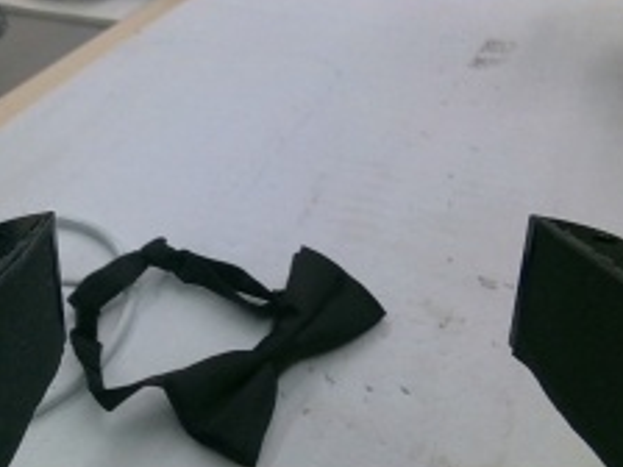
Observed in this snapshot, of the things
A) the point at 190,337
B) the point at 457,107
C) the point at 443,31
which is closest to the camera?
the point at 190,337

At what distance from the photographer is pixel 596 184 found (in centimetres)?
35.1

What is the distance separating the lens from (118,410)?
24.1 centimetres

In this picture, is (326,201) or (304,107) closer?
(326,201)

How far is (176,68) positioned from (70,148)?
124mm

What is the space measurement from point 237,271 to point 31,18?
2362 millimetres

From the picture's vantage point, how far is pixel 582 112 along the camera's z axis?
0.405 meters

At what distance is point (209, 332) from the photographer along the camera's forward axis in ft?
0.892

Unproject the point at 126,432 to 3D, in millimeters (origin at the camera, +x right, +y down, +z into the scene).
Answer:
(-74, 79, 234)

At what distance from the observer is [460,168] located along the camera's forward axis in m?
0.364

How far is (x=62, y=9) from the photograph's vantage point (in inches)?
86.13

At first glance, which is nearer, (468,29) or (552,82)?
(552,82)

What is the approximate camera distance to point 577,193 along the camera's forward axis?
1.133ft

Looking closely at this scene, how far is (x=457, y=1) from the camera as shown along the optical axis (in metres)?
0.548

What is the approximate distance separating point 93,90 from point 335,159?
20.7cm

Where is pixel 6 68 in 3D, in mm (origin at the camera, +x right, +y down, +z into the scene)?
(-1022, -557, 1895)

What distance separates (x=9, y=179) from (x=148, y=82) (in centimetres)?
13.9

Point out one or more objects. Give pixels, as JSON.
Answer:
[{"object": "black bow tie", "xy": [251, 351]}]
